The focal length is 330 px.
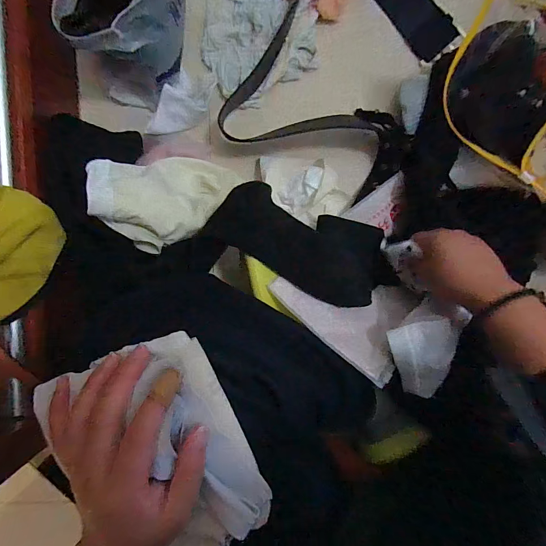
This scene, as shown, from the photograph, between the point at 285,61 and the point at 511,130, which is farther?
the point at 285,61

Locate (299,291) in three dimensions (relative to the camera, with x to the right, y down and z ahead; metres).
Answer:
(0.030, 0.021, 0.383)

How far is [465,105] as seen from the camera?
1.260 ft

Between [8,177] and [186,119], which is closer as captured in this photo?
[8,177]

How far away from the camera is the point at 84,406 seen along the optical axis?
0.197 meters

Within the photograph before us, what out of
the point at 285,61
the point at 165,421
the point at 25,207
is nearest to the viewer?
the point at 165,421

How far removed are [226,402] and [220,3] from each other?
0.516 meters

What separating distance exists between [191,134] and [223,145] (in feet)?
0.148

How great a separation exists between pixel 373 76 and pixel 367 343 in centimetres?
36.1

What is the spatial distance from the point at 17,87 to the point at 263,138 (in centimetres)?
28.7

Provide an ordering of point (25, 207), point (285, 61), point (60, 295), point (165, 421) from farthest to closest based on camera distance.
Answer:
point (285, 61), point (60, 295), point (25, 207), point (165, 421)

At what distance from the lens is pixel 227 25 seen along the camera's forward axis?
1.499ft

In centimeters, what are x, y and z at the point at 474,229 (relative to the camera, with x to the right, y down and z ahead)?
(24.9, -5.3, 41.2)

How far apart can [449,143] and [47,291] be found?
49.7cm

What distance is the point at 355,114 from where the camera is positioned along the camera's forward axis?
18.31 inches

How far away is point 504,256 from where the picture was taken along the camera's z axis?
413 mm

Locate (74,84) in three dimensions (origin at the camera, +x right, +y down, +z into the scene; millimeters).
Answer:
(-271, -256, 452)

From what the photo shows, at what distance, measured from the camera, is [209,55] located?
0.455 meters

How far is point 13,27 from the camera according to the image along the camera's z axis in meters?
0.356

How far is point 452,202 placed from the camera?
0.412 m

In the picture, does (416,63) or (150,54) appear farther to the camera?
(416,63)

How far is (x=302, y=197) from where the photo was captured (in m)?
0.432

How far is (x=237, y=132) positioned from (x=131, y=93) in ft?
0.503
